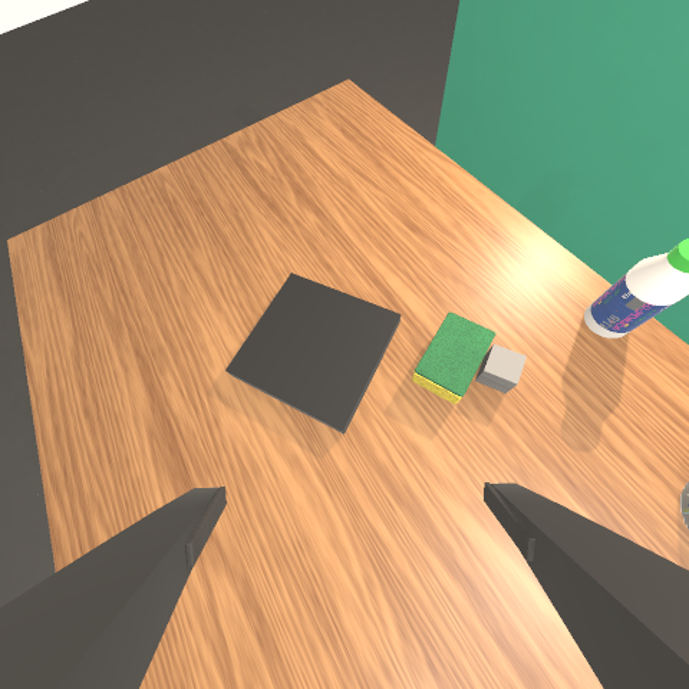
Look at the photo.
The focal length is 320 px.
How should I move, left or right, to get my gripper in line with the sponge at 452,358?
Right.
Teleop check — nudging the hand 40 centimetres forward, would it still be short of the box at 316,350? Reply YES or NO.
NO.
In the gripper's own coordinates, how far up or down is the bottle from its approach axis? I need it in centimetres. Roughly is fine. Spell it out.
Up seven centimetres.
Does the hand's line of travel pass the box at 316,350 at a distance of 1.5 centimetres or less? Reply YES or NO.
NO.
